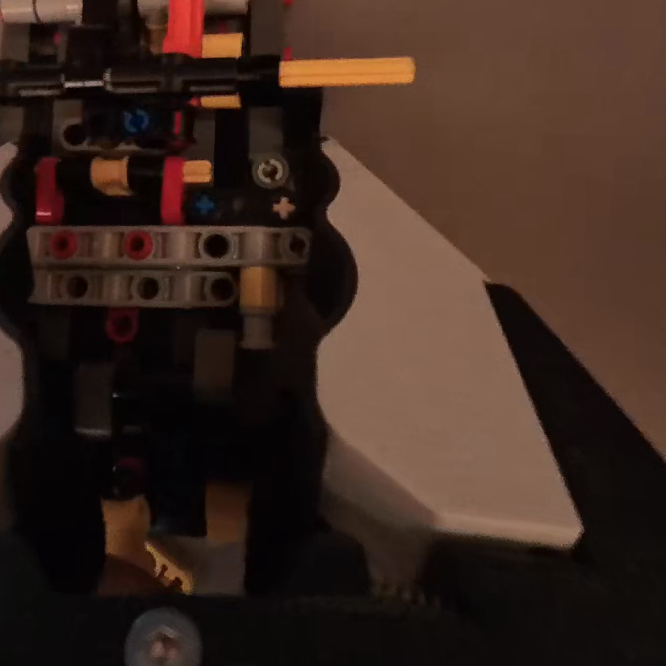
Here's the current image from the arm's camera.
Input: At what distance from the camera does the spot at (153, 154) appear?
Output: Roughly 12.8 centimeters from the viewpoint.
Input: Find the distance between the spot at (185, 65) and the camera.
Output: That's 11.2 centimeters.
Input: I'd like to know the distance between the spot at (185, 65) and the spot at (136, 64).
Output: Best guess: 1.0 centimeters.
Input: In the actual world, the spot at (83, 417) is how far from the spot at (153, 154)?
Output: They're about 5.5 centimeters apart.
